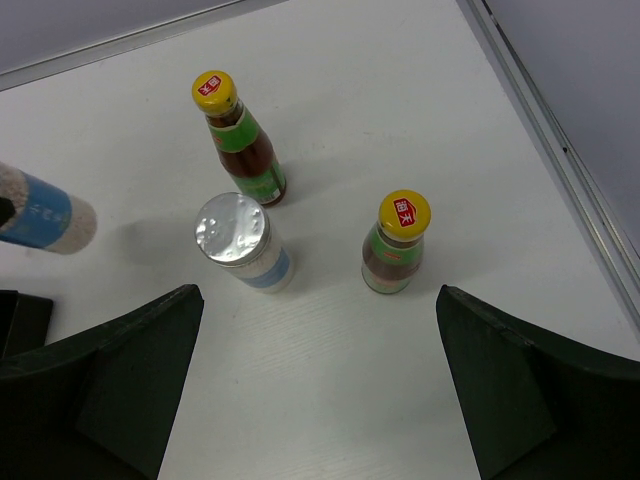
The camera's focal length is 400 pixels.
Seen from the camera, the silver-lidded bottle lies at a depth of 0.300 m.
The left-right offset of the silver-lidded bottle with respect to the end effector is 0.062 m left.
